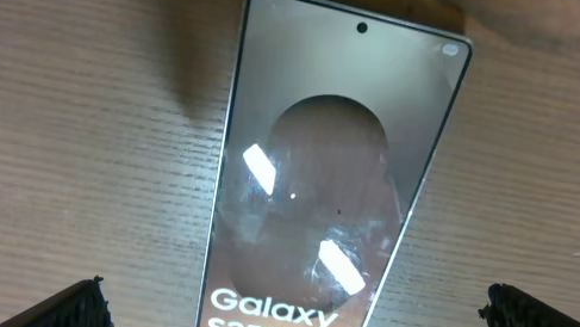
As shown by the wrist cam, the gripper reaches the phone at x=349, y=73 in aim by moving up.
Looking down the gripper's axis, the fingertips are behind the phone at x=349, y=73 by 7cm.
